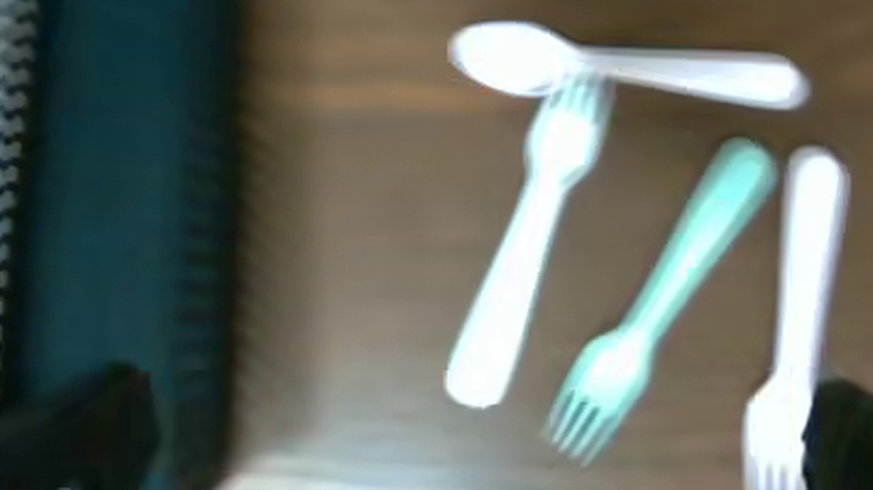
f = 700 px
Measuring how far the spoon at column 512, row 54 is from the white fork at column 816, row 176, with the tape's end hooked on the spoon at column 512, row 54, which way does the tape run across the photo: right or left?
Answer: Right.
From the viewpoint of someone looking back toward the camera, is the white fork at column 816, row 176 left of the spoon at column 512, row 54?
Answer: Yes.
